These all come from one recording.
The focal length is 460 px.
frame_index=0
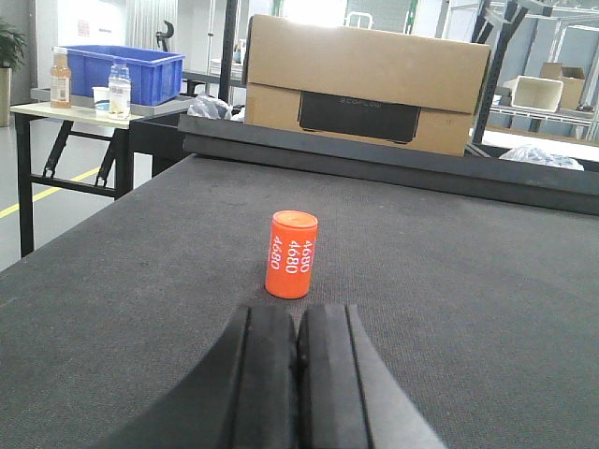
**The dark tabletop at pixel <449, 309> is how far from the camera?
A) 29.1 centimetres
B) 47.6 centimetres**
B

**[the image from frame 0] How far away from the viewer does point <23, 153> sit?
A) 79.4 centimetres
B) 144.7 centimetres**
B

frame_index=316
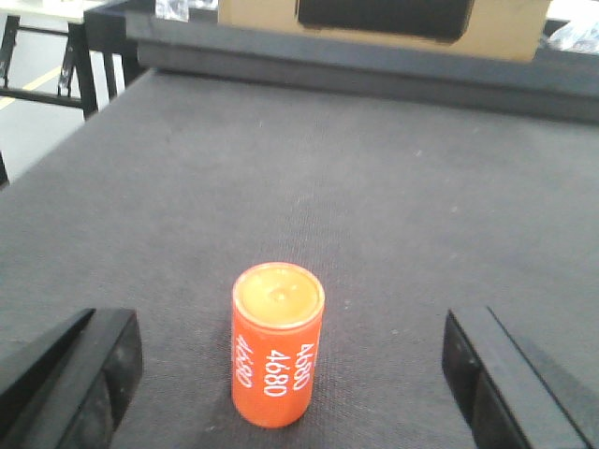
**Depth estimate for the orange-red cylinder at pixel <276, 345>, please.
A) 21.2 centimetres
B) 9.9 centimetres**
A

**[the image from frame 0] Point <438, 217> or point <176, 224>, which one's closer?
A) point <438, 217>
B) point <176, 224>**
B

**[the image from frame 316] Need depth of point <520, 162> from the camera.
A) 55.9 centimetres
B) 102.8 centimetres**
A

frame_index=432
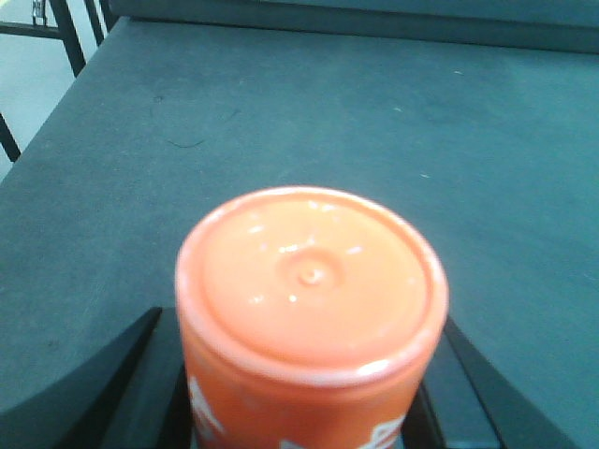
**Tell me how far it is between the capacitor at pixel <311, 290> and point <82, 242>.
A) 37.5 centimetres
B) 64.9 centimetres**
A

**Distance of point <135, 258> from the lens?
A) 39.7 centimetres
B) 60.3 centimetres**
A

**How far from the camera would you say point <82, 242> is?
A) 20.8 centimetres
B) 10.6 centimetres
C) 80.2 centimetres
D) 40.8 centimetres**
D

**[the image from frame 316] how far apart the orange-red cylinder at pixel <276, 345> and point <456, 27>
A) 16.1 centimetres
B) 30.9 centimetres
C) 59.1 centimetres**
C

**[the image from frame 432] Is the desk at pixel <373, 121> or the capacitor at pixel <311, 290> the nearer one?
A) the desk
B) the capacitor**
B

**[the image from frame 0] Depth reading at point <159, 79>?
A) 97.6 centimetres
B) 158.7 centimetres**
B

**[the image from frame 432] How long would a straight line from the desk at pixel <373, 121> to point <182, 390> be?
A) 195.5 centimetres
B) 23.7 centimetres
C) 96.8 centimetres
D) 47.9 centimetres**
D

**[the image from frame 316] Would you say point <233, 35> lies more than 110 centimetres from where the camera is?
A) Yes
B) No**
B

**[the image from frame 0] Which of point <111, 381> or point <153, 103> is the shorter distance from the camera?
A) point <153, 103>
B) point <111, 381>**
B

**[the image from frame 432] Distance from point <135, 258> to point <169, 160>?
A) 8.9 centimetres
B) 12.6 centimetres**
B

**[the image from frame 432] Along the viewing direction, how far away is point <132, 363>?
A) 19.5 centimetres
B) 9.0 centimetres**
B

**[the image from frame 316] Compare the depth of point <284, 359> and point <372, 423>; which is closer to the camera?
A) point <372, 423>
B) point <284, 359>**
B

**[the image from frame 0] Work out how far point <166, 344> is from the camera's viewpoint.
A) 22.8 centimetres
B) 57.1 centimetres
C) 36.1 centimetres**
C

